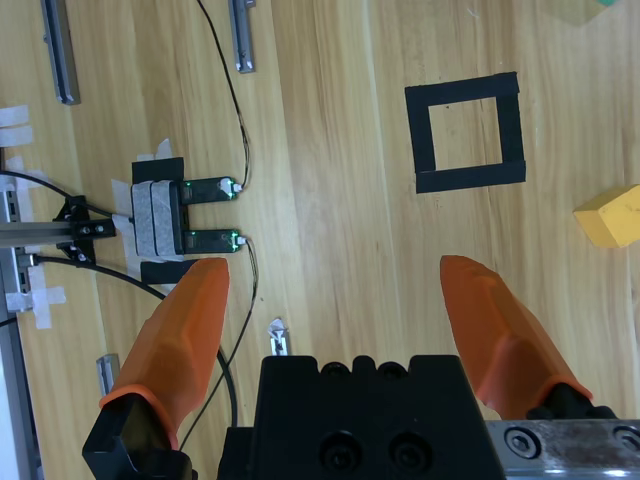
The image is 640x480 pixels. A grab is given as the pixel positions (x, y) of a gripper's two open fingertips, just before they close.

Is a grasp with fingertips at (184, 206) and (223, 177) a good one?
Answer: No

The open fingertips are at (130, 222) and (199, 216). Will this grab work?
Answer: Yes

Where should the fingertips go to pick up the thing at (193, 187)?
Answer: [[179, 266], [184, 177]]

